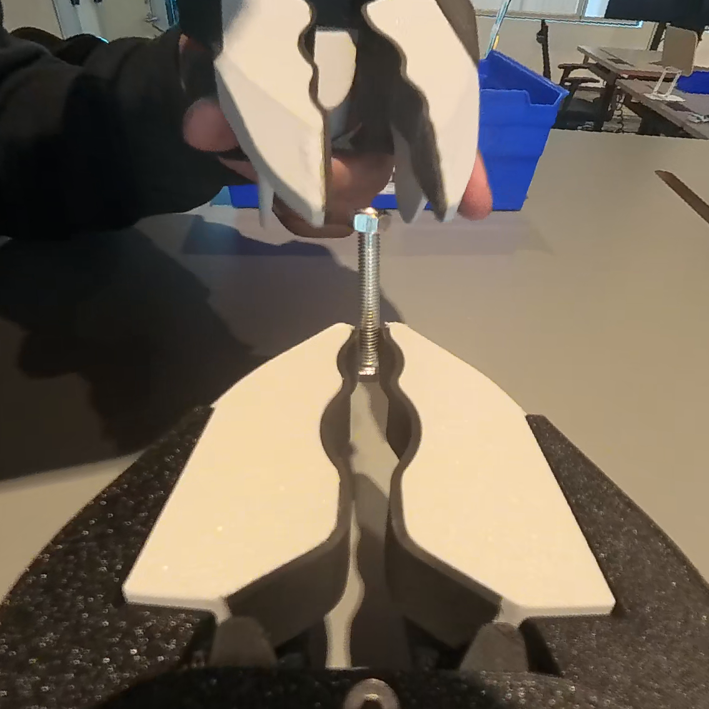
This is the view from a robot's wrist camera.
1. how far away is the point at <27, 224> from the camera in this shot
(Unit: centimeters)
35.8 centimeters
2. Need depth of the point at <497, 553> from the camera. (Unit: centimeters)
6.7 centimeters
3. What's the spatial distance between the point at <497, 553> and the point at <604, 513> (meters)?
0.018 meters
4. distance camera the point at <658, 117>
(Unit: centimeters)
308.5 centimeters
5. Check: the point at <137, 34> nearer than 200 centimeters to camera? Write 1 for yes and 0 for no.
0
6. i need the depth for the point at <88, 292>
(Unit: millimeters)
338 millimeters
